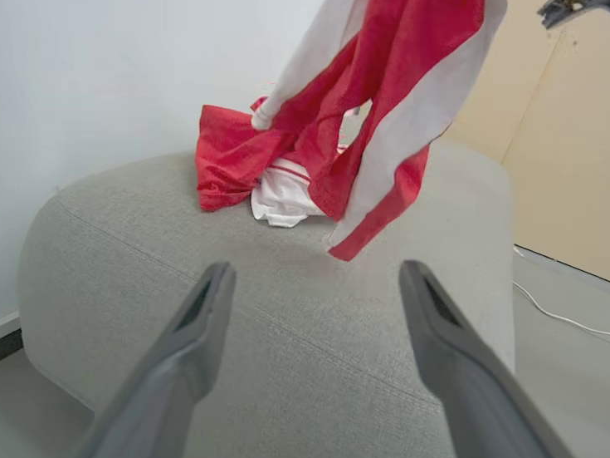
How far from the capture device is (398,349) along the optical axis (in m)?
0.348

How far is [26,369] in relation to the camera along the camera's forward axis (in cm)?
60.4

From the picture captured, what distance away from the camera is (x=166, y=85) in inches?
27.77

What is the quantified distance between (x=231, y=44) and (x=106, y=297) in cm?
60.1

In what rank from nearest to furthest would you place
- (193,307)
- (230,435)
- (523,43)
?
(193,307) < (230,435) < (523,43)

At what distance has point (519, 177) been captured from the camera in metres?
1.535

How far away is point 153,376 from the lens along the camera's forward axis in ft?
0.235

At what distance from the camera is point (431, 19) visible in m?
0.245

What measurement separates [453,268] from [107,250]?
37.1 centimetres

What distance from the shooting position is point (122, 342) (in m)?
0.396

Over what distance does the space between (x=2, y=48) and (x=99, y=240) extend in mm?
261

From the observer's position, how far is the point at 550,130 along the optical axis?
4.750 ft

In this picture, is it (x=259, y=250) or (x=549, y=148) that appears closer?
(x=259, y=250)

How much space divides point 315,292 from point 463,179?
53.7cm

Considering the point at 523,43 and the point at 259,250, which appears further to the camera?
the point at 523,43

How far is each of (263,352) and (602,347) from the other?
1.172 m

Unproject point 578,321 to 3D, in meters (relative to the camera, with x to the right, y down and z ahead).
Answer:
(0.840, 0.283, 1.214)

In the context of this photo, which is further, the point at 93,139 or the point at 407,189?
the point at 93,139

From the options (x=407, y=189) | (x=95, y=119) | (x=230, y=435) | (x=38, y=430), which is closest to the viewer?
(x=407, y=189)

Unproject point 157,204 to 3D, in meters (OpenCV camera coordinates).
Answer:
(-0.161, -0.027, 0.445)

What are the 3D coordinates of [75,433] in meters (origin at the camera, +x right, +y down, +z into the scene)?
(-0.313, 0.278, 0.537)

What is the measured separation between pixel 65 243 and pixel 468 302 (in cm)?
42.3

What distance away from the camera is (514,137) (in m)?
1.514
